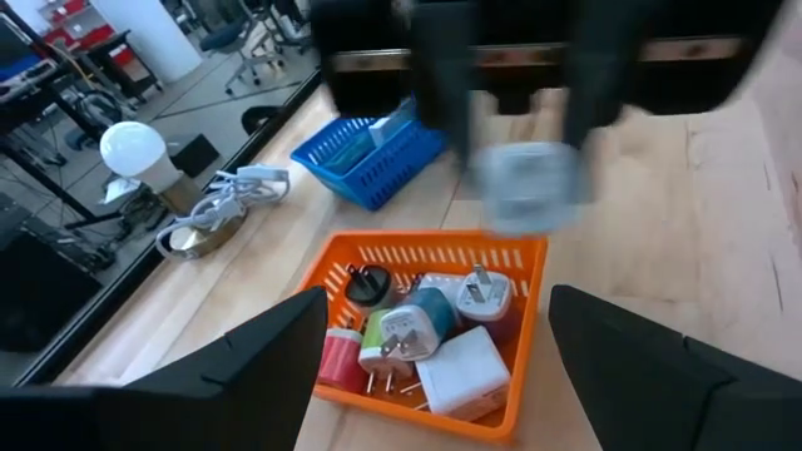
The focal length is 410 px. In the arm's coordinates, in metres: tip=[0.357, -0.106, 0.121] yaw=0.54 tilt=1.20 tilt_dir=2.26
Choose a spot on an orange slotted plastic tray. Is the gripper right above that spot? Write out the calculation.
Orange slotted plastic tray: pixel (421, 251)
Where the gripper would land: (504, 419)
Gap right in the picture: about -0.036 m
Gap up in the picture: about 0.117 m
Picture right, in the arm's axes = (cos(yaw), sin(yaw)) = (cos(0.54), sin(0.54)) = (0.858, 0.514)
Picture up, in the arm's axes = (-sin(yaw), cos(yaw)) = (-0.514, 0.858)
Move = gap right * picture right + gap up * picture up = -0.036 * (0.858, 0.514) + 0.117 * (-0.514, 0.858) = (-0.091, 0.082) m
New position = tip + move = (0.357, -0.106) + (-0.091, 0.082) = (0.266, -0.024) m
Length of the move = sqrt((-0.091)^2 + 0.082^2) = 0.122 m
Lined up (within 0.02 m)? 0.122 >= 0.02, so no
